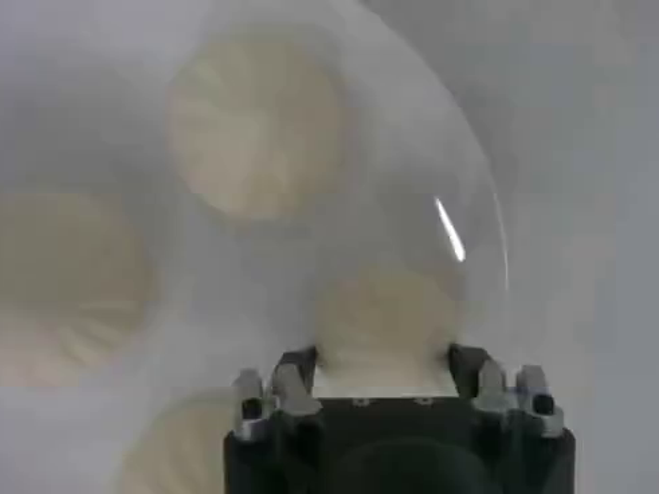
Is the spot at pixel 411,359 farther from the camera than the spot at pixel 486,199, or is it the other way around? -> spot at pixel 486,199
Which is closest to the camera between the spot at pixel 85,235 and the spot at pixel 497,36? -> spot at pixel 85,235
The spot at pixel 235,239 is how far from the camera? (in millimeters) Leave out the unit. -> 234
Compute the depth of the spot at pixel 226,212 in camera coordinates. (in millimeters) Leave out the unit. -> 227
